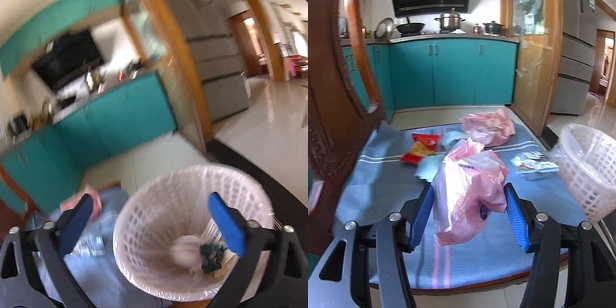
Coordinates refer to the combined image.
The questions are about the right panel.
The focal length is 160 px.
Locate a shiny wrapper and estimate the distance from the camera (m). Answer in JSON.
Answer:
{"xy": [533, 164], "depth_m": 0.252}

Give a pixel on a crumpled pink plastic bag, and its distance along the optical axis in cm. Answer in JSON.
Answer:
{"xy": [471, 200], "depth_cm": 9.1}

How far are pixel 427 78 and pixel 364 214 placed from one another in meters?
1.449

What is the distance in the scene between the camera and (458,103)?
5.251 feet

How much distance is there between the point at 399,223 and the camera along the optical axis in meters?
0.071

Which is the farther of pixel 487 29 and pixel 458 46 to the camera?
pixel 487 29

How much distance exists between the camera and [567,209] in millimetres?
217

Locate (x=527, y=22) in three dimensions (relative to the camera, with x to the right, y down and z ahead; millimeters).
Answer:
(623, -1259, 1027)

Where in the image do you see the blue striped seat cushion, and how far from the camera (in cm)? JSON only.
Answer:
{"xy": [384, 187], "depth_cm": 27.4}

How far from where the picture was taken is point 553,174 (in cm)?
28.2

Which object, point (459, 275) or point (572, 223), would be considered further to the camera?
point (572, 223)

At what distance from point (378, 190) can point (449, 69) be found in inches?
55.37

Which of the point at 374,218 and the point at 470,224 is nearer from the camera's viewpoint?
the point at 470,224

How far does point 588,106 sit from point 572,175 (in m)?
2.827

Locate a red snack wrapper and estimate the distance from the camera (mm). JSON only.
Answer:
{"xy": [420, 149], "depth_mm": 333}

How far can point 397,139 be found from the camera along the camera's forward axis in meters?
0.405

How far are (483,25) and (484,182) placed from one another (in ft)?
6.912

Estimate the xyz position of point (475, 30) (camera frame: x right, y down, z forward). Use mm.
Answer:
(147, -1466, 1465)

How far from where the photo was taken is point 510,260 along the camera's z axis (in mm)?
165

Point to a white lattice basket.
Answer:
[601,172]

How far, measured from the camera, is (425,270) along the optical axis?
0.507 ft

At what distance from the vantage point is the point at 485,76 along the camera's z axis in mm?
1446

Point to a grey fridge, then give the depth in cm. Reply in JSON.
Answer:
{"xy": [574, 71], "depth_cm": 126.9}
